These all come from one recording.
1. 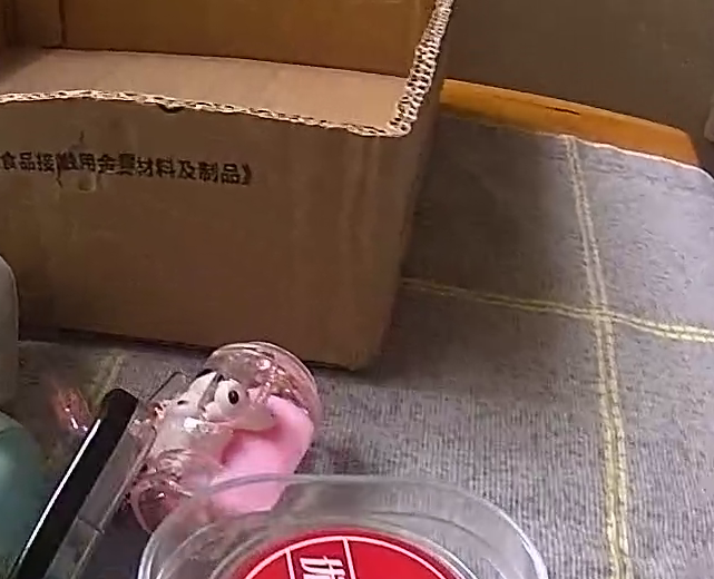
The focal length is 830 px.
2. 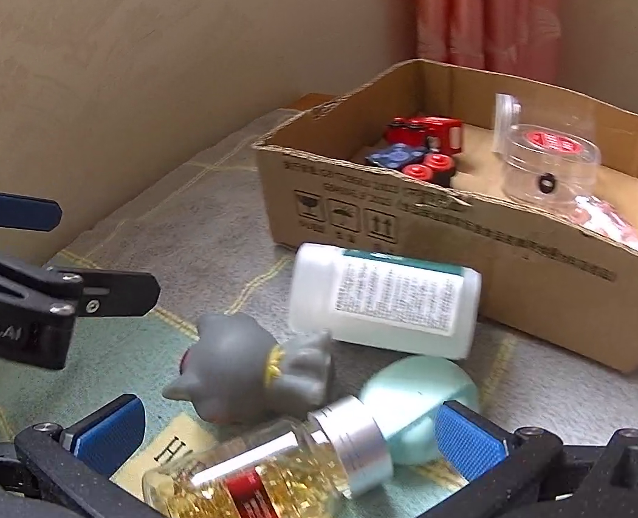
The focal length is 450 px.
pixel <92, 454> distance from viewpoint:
8.9 cm
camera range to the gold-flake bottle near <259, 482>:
14.6 cm
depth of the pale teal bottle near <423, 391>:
19.2 cm
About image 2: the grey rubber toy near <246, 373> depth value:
19.0 cm
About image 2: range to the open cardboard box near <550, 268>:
20.0 cm
